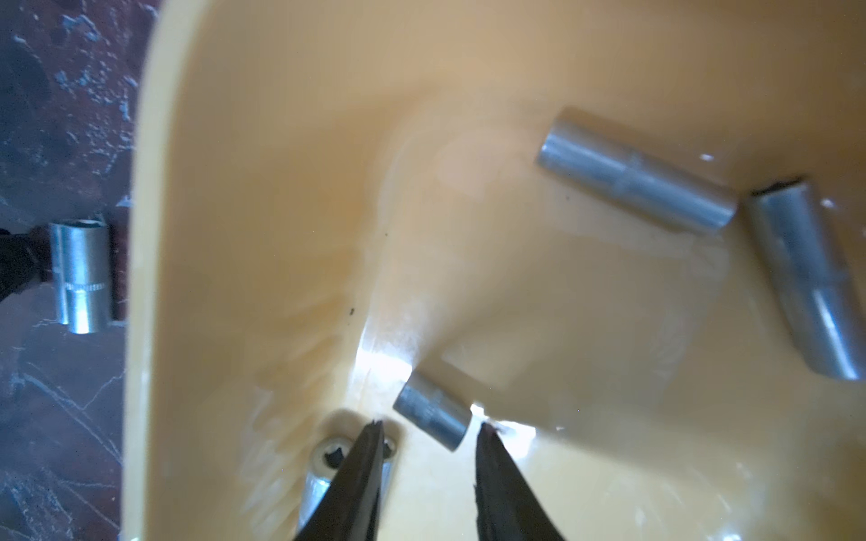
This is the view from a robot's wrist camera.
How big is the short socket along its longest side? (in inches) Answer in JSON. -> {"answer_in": 1.0}
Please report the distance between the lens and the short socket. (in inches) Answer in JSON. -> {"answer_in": 4.1}
